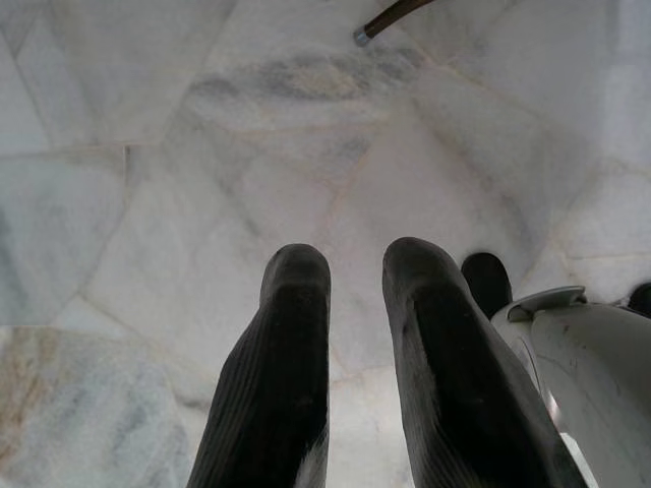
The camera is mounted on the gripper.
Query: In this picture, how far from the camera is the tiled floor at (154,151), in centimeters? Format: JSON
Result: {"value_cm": 72.3}
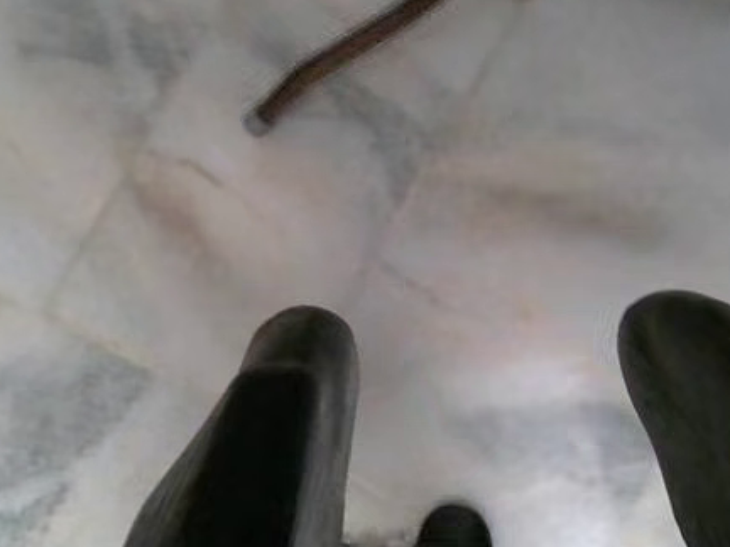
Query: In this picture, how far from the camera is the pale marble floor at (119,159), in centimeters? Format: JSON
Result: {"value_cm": 74.9}
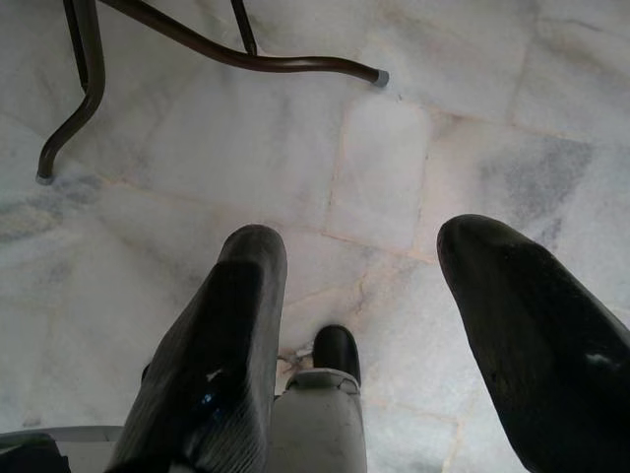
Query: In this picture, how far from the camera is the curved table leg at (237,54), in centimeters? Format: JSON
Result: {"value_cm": 55.0}
